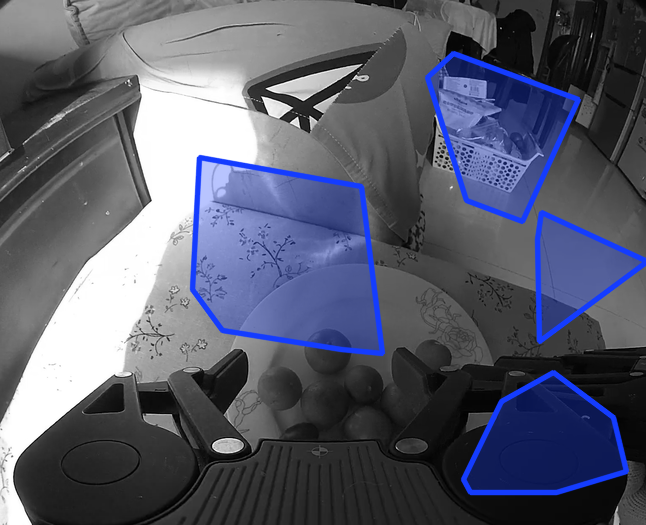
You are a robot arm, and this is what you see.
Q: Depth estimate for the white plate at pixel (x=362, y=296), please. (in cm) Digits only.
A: 25.9
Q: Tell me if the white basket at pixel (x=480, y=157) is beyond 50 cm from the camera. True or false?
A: true
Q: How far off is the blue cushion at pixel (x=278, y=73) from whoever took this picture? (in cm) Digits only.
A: 21.8
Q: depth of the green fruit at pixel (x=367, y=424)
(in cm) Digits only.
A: 17.1
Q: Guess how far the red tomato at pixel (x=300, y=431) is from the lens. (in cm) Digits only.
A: 17.3
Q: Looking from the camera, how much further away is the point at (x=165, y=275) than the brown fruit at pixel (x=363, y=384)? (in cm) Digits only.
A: 8.3
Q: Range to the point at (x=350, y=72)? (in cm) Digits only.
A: 20.3
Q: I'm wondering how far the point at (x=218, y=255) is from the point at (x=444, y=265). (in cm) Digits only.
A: 22.0
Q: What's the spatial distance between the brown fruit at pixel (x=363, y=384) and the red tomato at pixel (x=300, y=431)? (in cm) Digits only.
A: 5.1
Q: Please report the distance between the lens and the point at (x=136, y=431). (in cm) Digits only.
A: 5.5
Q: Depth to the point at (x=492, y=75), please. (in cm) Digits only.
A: 161.6
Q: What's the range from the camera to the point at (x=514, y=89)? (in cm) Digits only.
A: 164.2
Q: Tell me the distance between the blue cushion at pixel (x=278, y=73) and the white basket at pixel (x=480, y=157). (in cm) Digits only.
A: 100.1
